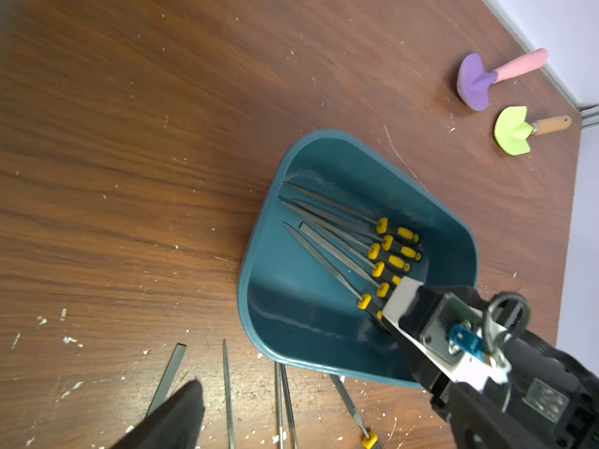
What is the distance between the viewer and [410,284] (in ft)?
0.497

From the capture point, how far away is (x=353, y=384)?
0.900 feet

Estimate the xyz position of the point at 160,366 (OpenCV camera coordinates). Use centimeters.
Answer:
(-10.8, 10.5, 20.2)

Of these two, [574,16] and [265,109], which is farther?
[574,16]

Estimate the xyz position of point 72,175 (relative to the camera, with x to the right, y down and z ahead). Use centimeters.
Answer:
(-15.2, -3.0, 18.9)

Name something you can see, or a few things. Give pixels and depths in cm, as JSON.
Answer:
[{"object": "storage box", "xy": [297, 322], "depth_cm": 24.5}]

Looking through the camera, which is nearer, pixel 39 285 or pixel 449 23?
pixel 39 285

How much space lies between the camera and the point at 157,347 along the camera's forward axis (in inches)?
7.95

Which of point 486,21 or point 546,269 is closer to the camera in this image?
point 486,21

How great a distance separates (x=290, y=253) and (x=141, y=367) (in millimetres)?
143

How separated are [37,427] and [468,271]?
0.381 m

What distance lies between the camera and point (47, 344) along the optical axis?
0.586 feet

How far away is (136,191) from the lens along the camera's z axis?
7.95 inches

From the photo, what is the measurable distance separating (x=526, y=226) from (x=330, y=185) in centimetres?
44.4

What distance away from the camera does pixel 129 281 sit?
197 millimetres

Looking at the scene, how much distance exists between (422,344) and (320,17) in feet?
0.984

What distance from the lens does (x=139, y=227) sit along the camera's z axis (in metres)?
0.201

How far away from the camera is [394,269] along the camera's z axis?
0.287 metres
